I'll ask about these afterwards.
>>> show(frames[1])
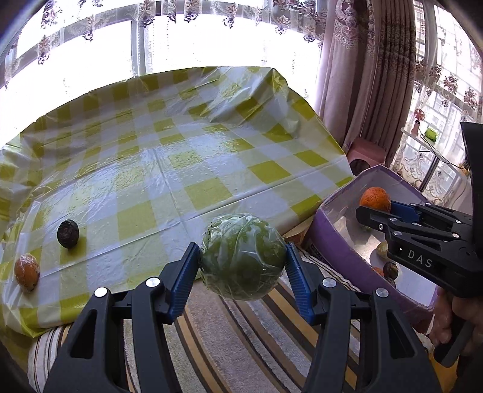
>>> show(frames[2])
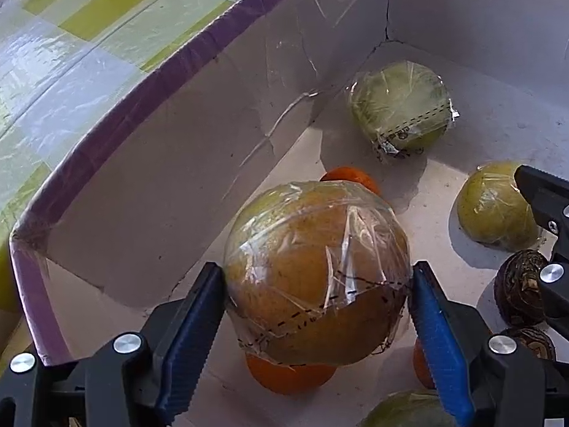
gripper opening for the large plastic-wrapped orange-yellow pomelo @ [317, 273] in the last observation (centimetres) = 5.8
